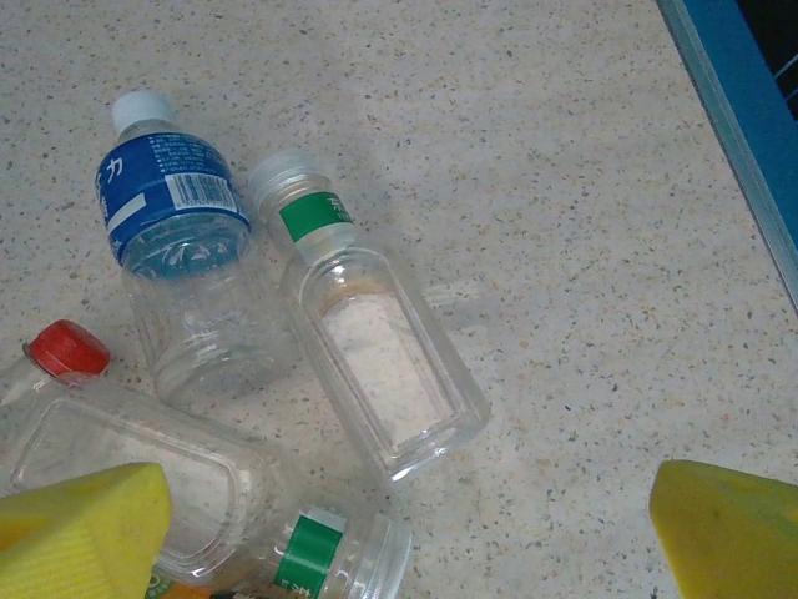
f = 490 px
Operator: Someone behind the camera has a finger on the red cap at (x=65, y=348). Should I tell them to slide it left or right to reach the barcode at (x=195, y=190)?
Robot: Right
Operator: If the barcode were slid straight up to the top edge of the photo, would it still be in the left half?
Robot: Yes
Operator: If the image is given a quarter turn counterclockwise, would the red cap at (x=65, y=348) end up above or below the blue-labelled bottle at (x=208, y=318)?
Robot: Below
